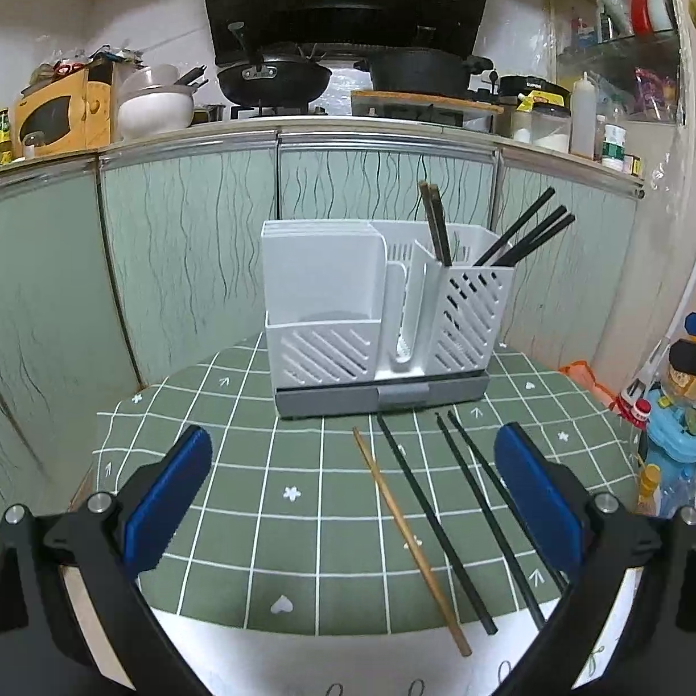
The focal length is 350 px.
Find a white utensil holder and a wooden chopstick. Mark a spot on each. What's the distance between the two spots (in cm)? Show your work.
White utensil holder: pixel (361, 304), depth ≈ 32.3 cm
Wooden chopstick: pixel (421, 561), depth ≈ 22.0 cm
Offset in the image plane ≈ 20.3 cm
Depth offset = 32.3 - 22.0 = 10.3 cm
Distance = sqrt(offset in the image plane^2 + depth offset^2) = sqrt(20.3^2 + 10.3^2) = 22.8 cm
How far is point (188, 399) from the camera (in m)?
0.36
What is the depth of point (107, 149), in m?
0.58
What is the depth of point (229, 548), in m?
0.22
